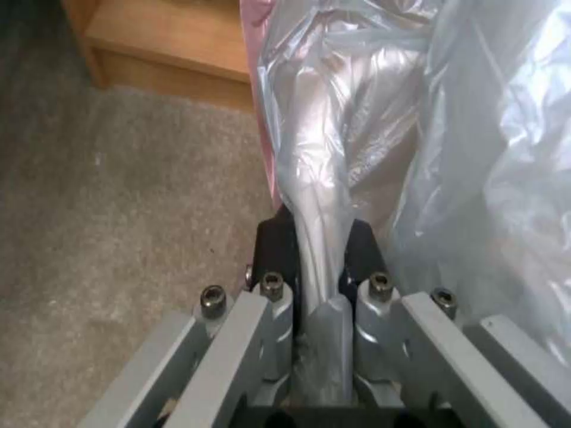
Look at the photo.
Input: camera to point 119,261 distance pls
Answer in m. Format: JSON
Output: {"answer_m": 0.332}
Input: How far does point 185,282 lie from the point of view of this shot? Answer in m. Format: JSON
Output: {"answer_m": 0.336}
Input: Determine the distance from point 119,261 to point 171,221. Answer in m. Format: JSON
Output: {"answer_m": 0.066}
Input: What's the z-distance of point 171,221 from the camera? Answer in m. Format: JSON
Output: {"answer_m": 0.359}
